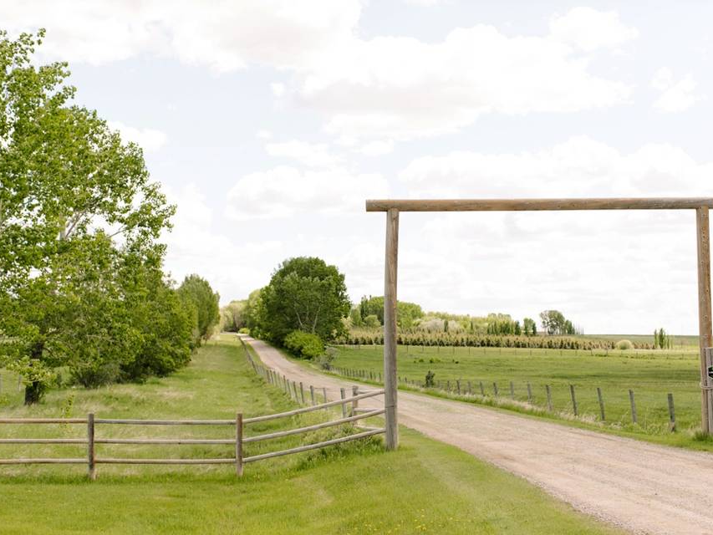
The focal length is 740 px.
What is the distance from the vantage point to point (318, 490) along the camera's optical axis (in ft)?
50.3

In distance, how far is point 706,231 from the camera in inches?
741

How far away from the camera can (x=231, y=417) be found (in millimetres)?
33082

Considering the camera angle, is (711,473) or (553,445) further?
(553,445)

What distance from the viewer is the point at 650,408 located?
39.7m

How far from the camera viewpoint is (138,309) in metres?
41.5

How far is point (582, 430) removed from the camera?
73.9 ft

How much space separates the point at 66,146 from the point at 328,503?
57.1ft

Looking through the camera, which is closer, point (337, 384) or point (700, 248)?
point (700, 248)

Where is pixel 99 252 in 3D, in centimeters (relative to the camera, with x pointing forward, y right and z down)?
(2921, -1010, -58)

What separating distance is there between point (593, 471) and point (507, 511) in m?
4.09

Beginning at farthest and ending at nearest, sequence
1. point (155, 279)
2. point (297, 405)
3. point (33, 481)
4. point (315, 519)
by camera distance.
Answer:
point (155, 279), point (297, 405), point (33, 481), point (315, 519)

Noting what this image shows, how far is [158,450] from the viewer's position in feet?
76.5

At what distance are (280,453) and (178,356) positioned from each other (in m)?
45.1

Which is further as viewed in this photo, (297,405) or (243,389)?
(243,389)

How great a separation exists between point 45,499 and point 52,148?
1332 cm

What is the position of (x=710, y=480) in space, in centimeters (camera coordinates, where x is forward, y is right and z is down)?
(1388, 669, 403)

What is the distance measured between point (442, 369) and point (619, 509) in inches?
2672

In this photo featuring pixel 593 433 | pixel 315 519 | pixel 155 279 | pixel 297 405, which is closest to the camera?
pixel 315 519

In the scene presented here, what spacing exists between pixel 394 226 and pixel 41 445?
45.1ft

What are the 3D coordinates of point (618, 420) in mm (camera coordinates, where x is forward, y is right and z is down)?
(34049, 12165, 7070)

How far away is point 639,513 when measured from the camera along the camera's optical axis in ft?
36.9

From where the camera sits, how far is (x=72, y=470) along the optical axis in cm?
1863
